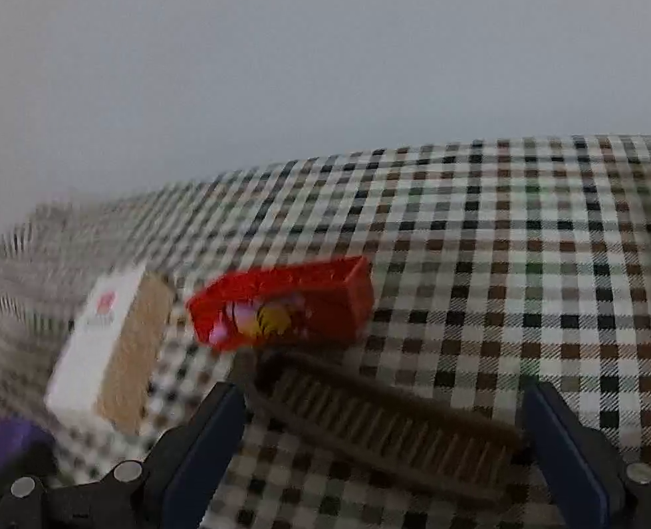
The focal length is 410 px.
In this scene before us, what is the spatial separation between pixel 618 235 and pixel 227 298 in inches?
6.09

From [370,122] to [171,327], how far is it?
0.523 ft

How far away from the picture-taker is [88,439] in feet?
0.526

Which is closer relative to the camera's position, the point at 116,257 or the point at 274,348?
the point at 274,348

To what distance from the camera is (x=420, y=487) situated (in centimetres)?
10.2

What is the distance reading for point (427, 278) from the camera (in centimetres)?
15.7

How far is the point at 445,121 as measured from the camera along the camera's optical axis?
0.217m

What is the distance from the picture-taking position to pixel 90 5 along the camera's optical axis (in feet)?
0.697

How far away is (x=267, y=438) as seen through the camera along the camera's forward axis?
13.4 centimetres

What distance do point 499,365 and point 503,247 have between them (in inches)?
2.08

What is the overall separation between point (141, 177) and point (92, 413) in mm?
241

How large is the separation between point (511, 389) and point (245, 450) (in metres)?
0.093

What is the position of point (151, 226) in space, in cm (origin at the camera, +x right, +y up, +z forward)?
(-12.0, 2.6, 26.4)

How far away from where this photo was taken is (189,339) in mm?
179

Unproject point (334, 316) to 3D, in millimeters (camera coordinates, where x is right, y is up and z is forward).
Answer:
(3, -17, 130)

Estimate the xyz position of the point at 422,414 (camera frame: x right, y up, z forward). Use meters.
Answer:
(0.027, -0.043, 0.110)

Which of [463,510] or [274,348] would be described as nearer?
[463,510]

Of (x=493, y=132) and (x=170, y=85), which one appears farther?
(x=170, y=85)

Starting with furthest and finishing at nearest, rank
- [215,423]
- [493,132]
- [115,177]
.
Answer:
[115,177], [493,132], [215,423]

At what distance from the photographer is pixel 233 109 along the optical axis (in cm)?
25.5

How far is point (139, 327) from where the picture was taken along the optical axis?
17.3cm

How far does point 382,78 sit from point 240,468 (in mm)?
202

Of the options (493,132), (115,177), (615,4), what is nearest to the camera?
(615,4)
